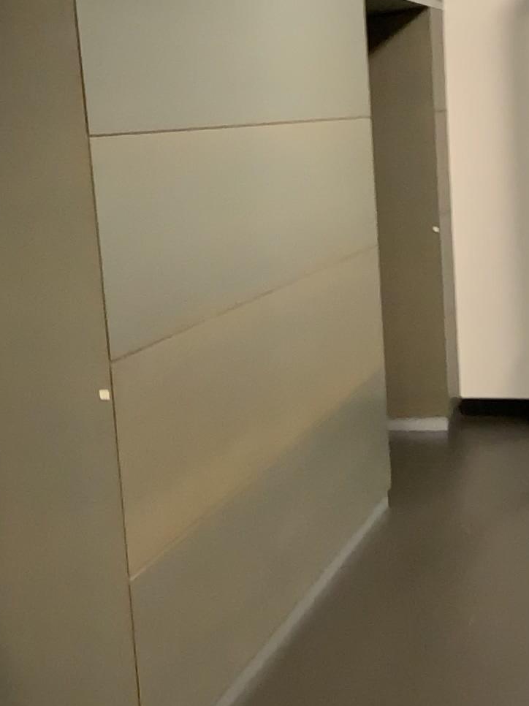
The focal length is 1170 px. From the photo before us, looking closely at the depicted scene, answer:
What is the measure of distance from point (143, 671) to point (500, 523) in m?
2.00

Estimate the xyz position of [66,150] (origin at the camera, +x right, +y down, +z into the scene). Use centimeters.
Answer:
(-43, -44, 259)

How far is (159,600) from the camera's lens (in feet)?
9.53

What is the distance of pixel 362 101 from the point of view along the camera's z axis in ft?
14.9

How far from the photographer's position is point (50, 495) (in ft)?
9.13

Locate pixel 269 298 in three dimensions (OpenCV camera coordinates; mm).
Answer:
(16, -168, 3620)

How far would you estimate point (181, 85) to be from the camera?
9.80 ft

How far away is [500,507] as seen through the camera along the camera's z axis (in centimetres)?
462

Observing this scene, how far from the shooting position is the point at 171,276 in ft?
9.64

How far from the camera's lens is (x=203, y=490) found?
10.3ft

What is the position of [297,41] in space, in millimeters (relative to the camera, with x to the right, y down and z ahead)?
(106, -1030, 3821)

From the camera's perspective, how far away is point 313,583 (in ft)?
13.1

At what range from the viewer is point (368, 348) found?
4741 millimetres
